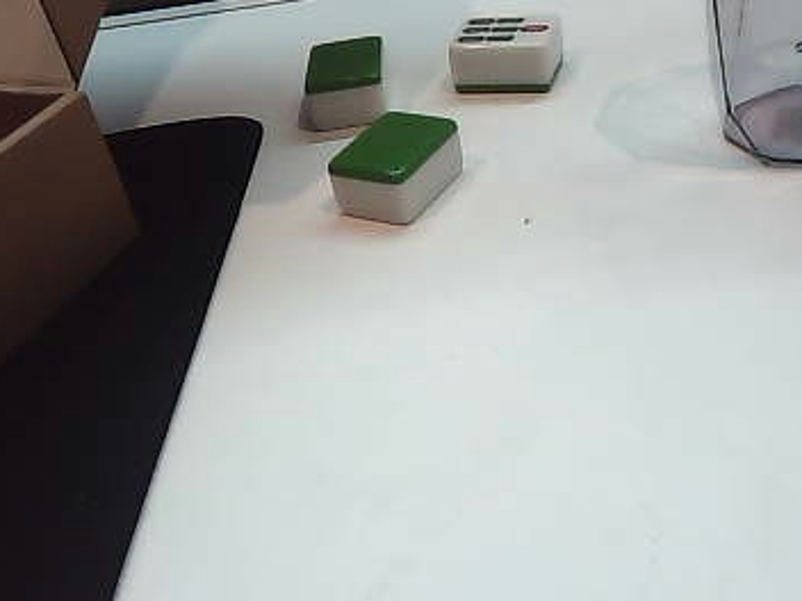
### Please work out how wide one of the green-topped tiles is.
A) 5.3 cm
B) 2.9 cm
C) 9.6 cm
A

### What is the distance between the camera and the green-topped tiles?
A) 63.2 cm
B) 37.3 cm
B

